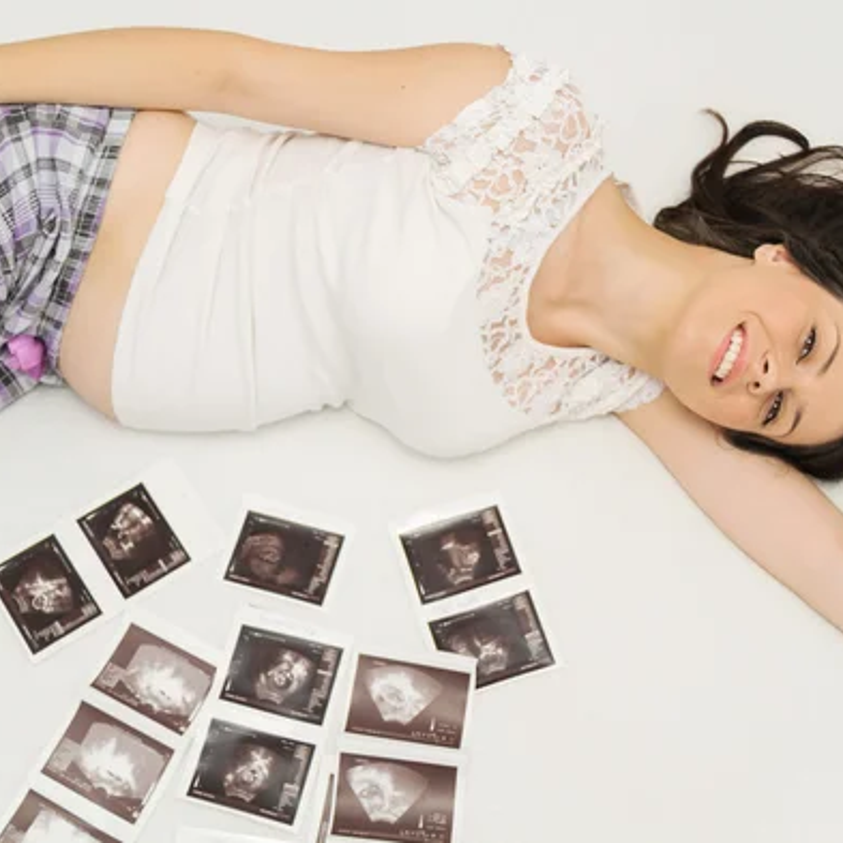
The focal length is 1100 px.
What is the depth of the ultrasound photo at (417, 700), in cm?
142.9
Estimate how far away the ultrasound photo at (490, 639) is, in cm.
146.1
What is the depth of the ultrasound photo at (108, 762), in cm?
138.6
